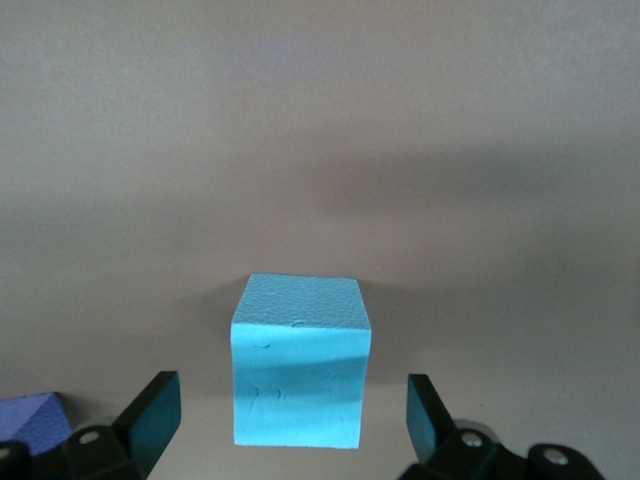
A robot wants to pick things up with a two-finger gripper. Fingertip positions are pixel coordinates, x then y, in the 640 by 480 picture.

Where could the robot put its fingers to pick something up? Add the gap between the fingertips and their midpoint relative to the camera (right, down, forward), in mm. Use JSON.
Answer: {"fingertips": [[223, 349], [379, 353]], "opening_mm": 80, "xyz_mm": [-10, 56, 197]}

